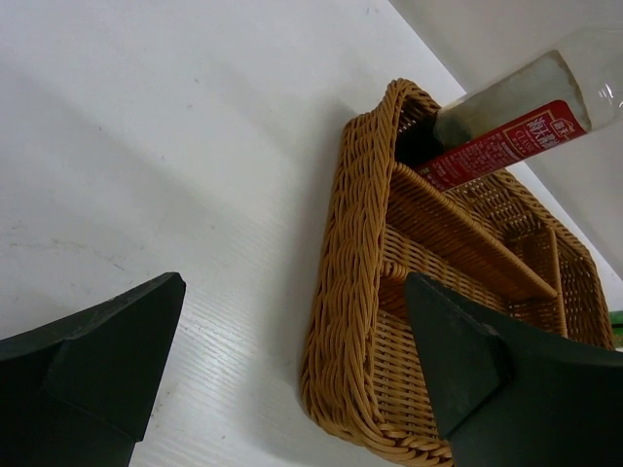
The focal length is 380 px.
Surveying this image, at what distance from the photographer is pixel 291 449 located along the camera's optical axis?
9.01 inches

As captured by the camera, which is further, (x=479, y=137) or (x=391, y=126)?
(x=391, y=126)

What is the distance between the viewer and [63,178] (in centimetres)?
19.9

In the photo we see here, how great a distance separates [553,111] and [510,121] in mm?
25

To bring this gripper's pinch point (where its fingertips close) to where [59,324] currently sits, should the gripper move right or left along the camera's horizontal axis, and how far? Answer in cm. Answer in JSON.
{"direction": "left", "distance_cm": 5.5}

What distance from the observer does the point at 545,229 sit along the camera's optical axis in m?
0.436

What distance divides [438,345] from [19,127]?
0.222 m

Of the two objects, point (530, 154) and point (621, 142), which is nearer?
point (530, 154)

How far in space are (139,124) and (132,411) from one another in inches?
7.17

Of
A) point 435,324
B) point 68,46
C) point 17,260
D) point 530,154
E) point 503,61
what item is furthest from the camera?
point 503,61

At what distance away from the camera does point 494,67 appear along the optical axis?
56.2 centimetres

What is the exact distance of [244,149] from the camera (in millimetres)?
278

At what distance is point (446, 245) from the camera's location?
1.149ft

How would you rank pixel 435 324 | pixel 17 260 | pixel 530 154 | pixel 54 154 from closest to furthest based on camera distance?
pixel 435 324, pixel 17 260, pixel 54 154, pixel 530 154

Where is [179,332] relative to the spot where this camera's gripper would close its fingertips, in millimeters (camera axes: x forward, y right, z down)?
(62, -65, 36)

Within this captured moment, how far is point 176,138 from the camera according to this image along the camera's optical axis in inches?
9.72

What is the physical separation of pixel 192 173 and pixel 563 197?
709mm

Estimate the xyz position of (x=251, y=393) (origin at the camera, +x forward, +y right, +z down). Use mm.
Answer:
(225, -31, 92)

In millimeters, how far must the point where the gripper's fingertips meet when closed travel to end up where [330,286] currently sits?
115

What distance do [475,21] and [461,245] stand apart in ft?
1.211

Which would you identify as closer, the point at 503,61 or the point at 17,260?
the point at 17,260

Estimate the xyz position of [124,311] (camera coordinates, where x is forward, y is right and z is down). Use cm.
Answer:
(10.4, -5.0, 2.0)

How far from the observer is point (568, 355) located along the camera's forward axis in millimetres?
67

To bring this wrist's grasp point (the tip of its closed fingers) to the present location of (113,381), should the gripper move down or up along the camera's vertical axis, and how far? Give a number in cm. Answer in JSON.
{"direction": "down", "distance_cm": 2.1}

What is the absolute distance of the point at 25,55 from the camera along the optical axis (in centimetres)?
20.6

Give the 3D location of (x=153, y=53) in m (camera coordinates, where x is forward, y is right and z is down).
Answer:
(0.256, -0.103, -0.126)

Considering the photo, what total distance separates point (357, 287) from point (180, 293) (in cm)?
11.0
